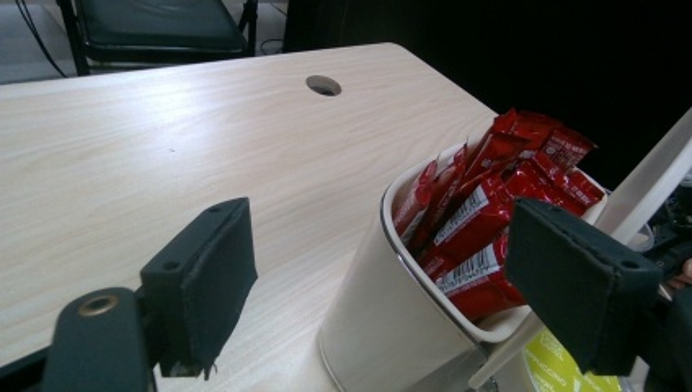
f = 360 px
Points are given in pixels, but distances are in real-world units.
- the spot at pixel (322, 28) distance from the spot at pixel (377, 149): 1.15 meters
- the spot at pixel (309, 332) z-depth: 0.24 meters
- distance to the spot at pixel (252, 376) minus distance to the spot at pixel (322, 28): -1.17 meters
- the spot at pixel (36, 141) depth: 0.29 meters
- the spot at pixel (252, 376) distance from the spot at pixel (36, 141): 0.26 meters
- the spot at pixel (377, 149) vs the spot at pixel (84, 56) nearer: the spot at pixel (377, 149)
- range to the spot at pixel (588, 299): 0.07 meters
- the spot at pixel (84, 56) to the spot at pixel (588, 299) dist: 1.12 meters
